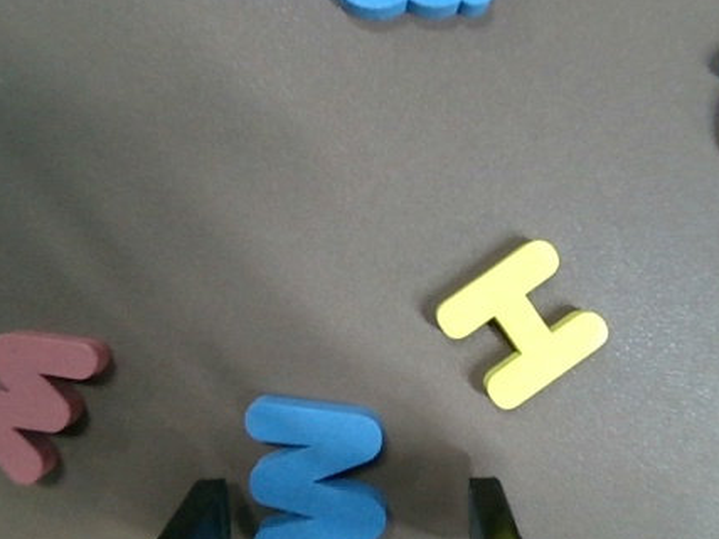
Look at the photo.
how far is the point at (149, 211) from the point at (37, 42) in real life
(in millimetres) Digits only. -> 48
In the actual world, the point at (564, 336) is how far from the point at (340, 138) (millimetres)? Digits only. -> 70
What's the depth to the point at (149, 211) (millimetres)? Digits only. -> 158
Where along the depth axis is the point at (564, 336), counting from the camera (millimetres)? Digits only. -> 149
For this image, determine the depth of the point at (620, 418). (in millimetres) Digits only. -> 158
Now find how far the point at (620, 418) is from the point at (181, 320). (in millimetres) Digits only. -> 110
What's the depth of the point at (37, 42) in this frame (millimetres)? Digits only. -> 157
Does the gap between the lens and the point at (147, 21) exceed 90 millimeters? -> yep
